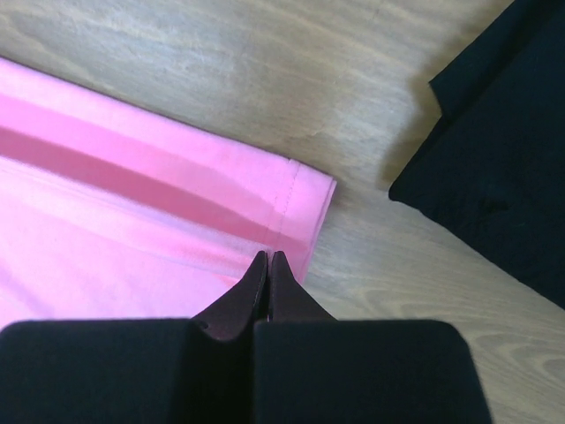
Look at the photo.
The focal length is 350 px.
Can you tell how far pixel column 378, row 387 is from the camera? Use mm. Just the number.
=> 30
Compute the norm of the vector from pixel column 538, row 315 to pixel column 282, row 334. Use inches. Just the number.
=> 8.8
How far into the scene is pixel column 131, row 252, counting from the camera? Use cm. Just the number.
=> 19.5
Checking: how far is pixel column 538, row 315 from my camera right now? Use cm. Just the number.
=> 19.6
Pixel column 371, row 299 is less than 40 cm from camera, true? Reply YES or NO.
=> YES
